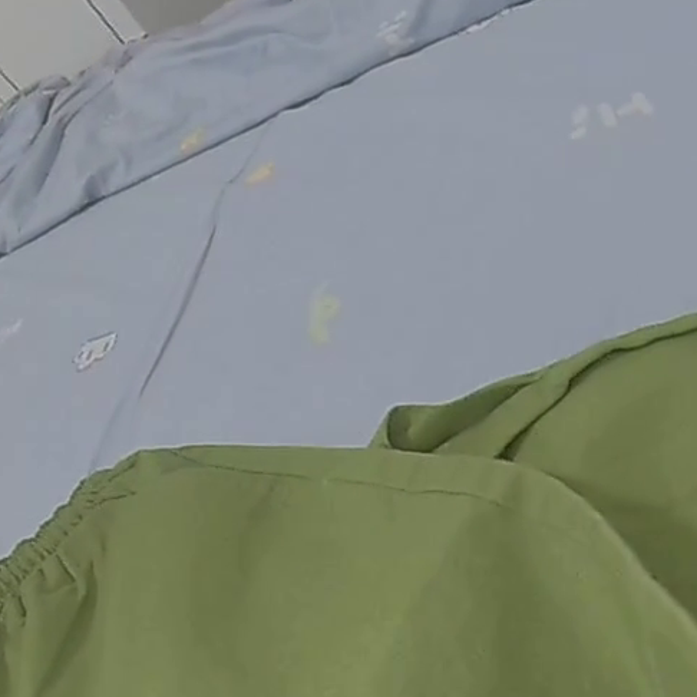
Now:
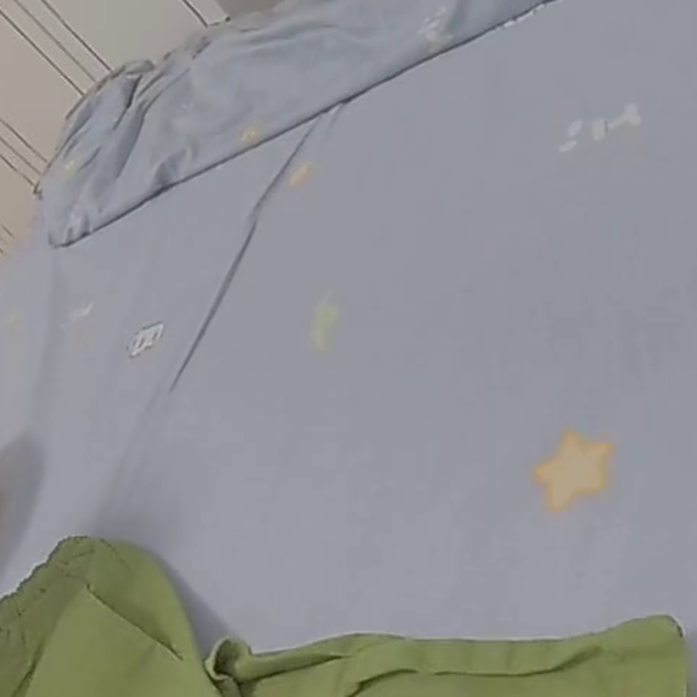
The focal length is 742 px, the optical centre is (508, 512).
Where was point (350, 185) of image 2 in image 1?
[324, 184]
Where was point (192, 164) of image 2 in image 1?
[125, 176]
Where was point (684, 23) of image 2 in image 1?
[685, 19]
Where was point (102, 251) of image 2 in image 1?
[25, 270]
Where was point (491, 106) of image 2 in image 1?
[476, 103]
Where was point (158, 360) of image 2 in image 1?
[112, 373]
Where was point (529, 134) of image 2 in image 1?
[528, 127]
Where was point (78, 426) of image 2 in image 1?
[19, 450]
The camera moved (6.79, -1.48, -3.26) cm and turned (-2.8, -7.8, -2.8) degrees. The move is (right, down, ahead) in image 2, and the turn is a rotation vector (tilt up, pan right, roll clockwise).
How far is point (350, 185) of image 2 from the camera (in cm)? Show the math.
In image 1: (324, 184)
Lens distortion: too large to triangulate
Estimated depth ≈ 52.6 cm
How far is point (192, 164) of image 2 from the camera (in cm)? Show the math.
In image 1: (125, 176)
Lens distortion: too large to triangulate
Estimated depth ≈ 75.5 cm
